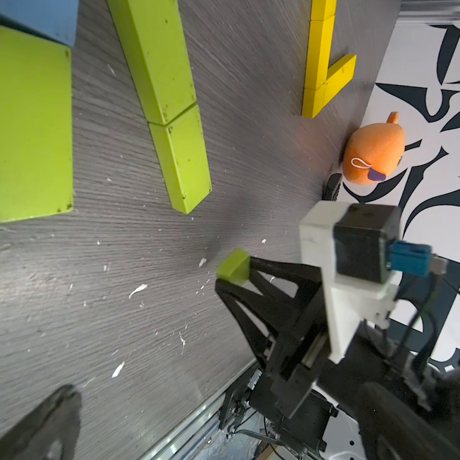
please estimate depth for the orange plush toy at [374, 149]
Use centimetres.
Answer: 53.0 centimetres
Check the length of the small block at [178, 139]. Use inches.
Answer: 2.2 inches
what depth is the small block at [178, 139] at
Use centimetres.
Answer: 16.7 centimetres
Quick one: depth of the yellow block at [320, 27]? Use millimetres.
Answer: 287 millimetres
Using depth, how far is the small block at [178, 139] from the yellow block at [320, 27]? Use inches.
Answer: 8.8 inches
